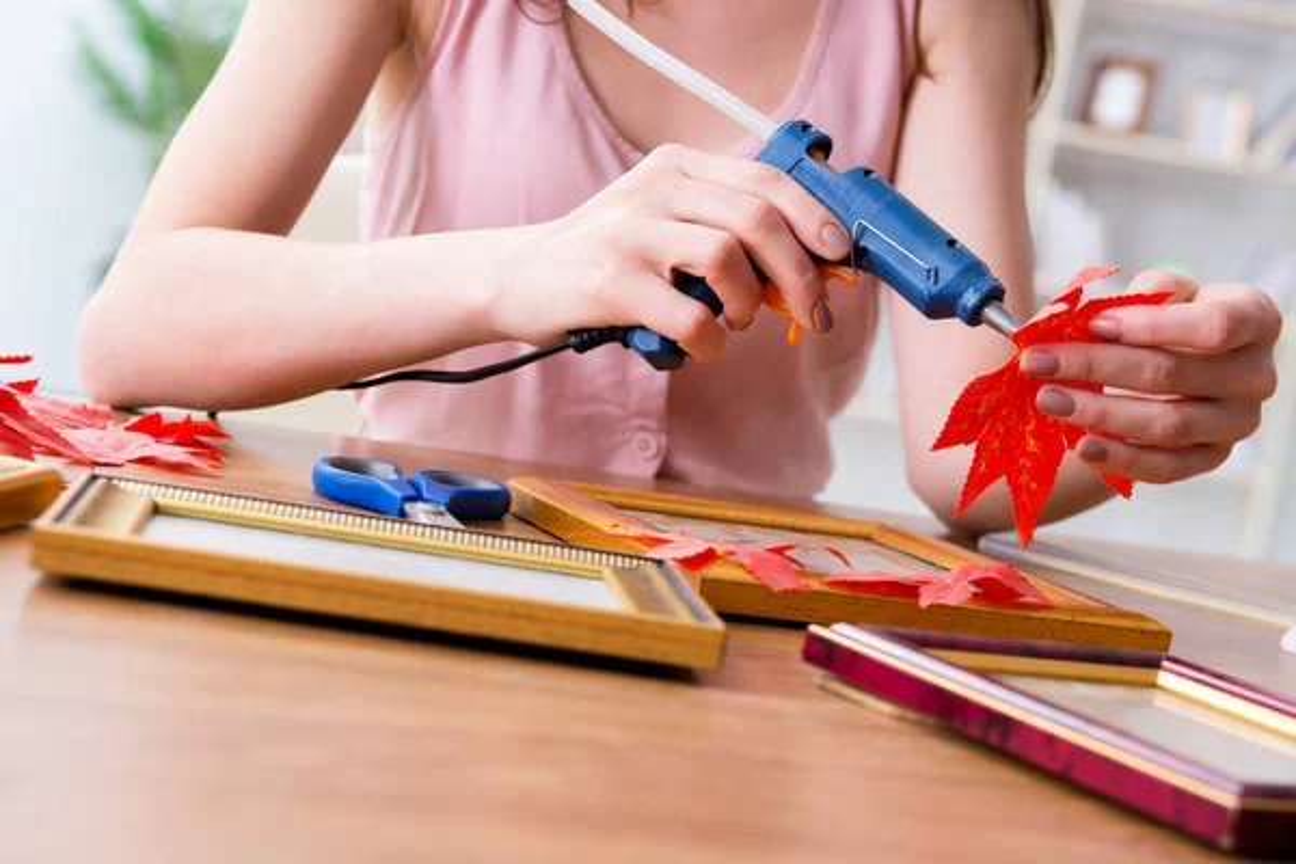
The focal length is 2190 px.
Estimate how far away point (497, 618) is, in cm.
68.3
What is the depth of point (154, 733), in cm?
59.5
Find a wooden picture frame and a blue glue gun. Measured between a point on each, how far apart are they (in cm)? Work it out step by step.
Wooden picture frame: at (374, 573), depth ~ 69.1 cm
Blue glue gun: at (875, 247), depth ~ 87.5 cm
Offset across the image ~ 21.3 cm
Depth offset = 87.5 - 69.1 = 18.4 cm
Total distance = sqrt(offset across the image**2 + depth offset**2) = sqrt(21.3**2 + 18.4**2) = 28.1 cm
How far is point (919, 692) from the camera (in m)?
0.677
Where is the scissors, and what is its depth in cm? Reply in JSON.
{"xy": [411, 491], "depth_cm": 88.0}
